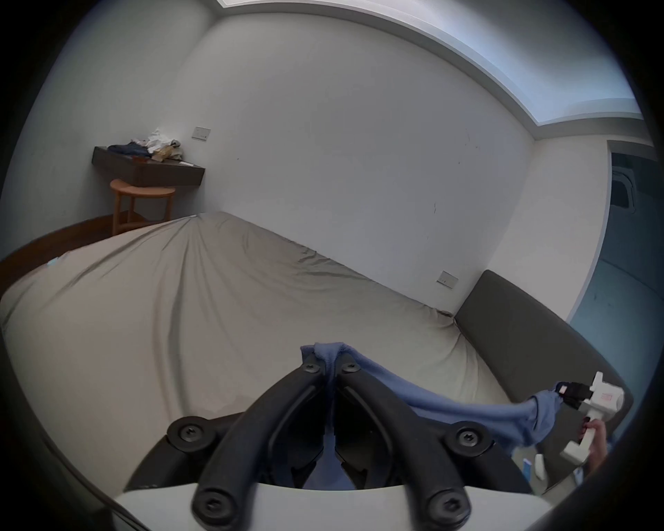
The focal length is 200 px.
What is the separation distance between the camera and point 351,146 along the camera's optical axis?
3.566ft

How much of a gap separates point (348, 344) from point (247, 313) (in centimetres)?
34.4

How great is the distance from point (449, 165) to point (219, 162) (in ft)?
5.277

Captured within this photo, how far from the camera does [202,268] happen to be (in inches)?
24.19

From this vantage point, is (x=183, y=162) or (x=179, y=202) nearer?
(x=183, y=162)

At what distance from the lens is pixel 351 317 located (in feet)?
2.618

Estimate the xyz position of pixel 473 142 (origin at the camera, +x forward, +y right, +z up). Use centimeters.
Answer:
(98.5, 100.9, 88.5)

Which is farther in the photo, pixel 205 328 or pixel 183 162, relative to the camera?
pixel 183 162

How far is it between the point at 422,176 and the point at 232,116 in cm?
139.8

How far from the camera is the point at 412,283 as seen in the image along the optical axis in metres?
1.350

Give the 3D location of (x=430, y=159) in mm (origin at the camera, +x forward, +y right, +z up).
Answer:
(1071, 648, 703)

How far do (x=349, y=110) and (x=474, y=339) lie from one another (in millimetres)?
1742

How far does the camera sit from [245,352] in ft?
1.398

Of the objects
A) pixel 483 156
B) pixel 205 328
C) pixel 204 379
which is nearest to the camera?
pixel 204 379

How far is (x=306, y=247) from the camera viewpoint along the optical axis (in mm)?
1309

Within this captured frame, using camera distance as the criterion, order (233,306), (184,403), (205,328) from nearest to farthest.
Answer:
1. (184,403)
2. (205,328)
3. (233,306)

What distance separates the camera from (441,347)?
87.8 cm

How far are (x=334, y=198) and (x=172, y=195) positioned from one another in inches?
39.91

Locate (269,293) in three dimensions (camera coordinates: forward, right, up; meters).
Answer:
(0.692, -0.230, -0.098)

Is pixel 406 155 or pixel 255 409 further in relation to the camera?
pixel 406 155

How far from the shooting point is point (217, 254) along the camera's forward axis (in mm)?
742

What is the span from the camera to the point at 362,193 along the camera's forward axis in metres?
1.180

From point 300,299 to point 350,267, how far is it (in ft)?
2.128
